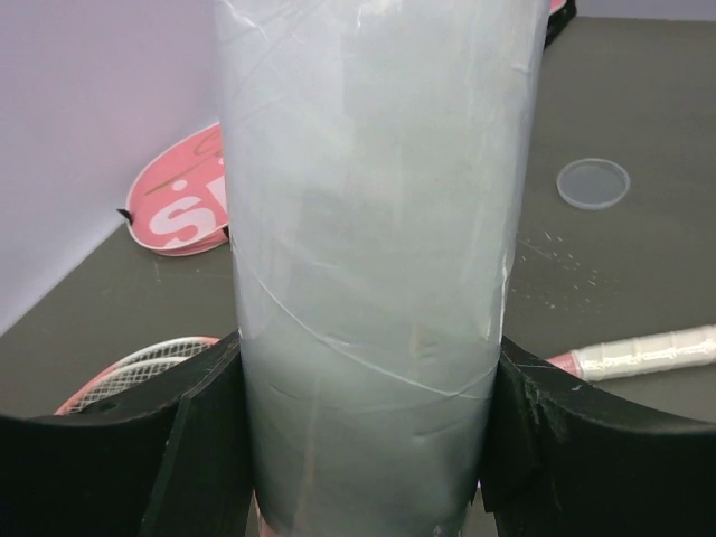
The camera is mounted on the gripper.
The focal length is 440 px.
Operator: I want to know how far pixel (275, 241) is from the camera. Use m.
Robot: Pixel (275, 241) has a depth from the camera of 0.07 m.
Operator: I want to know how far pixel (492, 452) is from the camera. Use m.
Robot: Pixel (492, 452) has a depth from the camera of 0.11 m.
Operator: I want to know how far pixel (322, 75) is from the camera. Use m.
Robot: Pixel (322, 75) has a depth from the camera of 0.07 m.
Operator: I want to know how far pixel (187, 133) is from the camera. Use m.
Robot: Pixel (187, 133) has a depth from the camera of 0.70 m.
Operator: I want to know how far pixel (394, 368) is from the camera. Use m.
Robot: Pixel (394, 368) has a depth from the camera of 0.08 m.
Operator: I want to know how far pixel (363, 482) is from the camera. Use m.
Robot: Pixel (363, 482) has a depth from the camera of 0.09 m.
